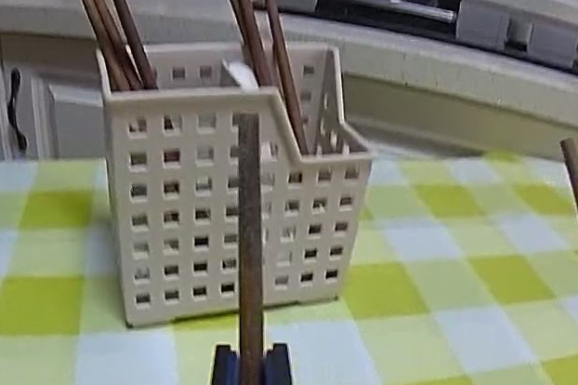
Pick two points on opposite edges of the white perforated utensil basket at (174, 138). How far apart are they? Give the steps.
Real span ≈ 14.2 cm
Edge pixels: (109, 191), (372, 158)
Span in pixels = sqrt((372 - 109)^2 + (191 - 158)^2) = 265 px
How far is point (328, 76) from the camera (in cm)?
35.8
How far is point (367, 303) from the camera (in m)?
0.37
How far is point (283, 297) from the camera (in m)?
0.36
